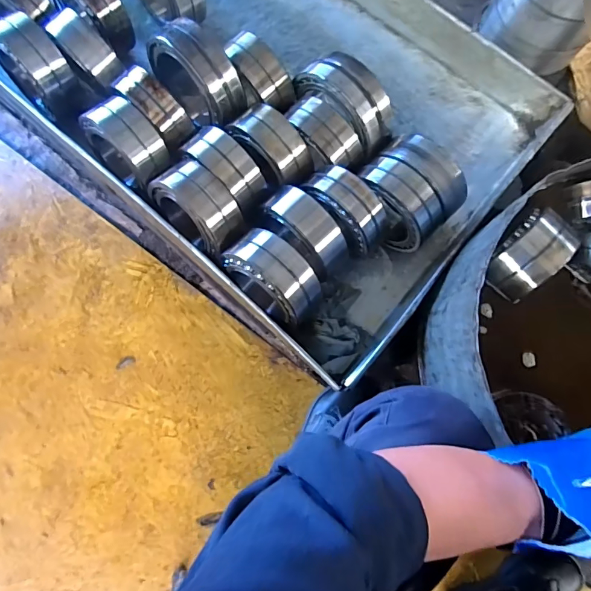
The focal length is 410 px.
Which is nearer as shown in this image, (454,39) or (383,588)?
(383,588)

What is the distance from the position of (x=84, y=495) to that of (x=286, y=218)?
0.621 m

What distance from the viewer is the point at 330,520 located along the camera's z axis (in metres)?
0.268

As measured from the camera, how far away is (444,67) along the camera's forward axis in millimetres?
859

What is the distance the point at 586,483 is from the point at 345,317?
44.2 centimetres

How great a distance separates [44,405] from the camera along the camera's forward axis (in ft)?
2.517

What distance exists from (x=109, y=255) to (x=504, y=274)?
0.722 m

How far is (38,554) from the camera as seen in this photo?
700mm

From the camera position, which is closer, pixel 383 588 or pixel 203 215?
pixel 383 588

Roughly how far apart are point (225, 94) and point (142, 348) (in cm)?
49.6

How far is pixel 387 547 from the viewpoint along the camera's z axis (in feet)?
0.969

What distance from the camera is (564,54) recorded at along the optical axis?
78.0 cm

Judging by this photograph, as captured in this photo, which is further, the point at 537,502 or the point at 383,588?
the point at 537,502

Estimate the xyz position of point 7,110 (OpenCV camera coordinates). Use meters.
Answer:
(-0.640, -0.411, 0.868)

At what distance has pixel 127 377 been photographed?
2.593ft

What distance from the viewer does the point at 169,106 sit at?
654 mm

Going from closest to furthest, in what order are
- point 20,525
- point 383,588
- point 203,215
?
point 383,588 → point 203,215 → point 20,525

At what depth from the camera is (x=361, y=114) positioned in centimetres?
66.0

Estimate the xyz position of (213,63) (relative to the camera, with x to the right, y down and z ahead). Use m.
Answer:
(-0.132, -0.373, 0.637)

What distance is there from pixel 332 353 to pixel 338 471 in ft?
1.309

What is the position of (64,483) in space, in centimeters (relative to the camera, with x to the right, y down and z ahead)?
(-41.6, 33.7, 73.3)

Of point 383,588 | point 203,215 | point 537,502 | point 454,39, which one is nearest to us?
point 383,588

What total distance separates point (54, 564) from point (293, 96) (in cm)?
91.7
